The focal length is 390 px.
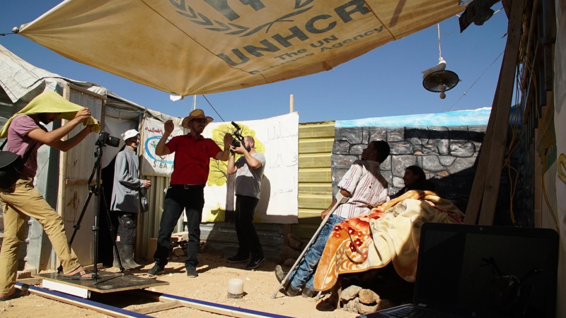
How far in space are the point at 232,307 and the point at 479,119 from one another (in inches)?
159

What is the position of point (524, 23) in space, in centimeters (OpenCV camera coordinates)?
(180, -101, 288)

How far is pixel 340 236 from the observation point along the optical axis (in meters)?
3.61

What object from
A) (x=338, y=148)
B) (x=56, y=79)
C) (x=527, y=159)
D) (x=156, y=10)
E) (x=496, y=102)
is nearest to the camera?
(x=496, y=102)

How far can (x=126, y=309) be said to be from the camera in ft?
10.1

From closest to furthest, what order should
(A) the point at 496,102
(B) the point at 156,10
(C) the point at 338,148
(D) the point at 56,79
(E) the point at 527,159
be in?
1. (A) the point at 496,102
2. (B) the point at 156,10
3. (E) the point at 527,159
4. (D) the point at 56,79
5. (C) the point at 338,148

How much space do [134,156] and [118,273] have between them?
188cm

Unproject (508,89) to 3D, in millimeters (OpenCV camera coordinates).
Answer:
(1395, -432, 2393)

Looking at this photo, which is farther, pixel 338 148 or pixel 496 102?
pixel 338 148

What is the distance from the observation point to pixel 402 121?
5547 millimetres

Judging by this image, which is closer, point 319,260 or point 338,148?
point 319,260

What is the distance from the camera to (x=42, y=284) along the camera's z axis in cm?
369

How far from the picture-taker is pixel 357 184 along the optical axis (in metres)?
3.97

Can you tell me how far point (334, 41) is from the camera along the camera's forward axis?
362cm

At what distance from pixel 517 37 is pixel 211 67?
2.90 meters

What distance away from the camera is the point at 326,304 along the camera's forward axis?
360 centimetres

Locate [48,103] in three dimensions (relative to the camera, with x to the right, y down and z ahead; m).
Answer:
(-2.18, -0.52, 3.59)

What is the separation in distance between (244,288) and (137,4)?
305 centimetres

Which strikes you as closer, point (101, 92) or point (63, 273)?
point (63, 273)

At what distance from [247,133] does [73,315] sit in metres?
4.22

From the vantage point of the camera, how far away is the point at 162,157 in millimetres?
6547

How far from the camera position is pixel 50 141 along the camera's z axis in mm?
3389

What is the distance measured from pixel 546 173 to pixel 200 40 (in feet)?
9.67
